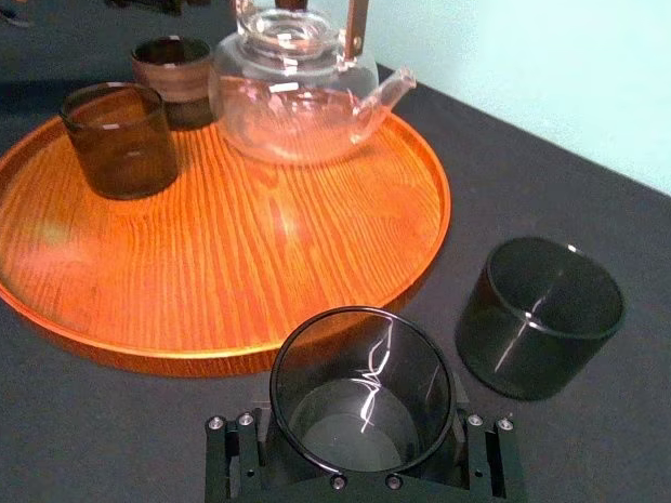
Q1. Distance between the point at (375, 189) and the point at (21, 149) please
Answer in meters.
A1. Roughly 0.273m.

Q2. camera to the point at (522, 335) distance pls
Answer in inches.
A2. The camera is 7.4in from the point at (522, 335).

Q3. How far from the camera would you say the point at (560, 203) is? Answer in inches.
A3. It's roughly 13.6in from the lens.

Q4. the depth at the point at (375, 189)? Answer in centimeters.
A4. It's about 33.7cm away.

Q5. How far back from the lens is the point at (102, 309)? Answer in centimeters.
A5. Approximately 24.0cm.

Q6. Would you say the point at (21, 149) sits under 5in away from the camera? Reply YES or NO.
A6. NO

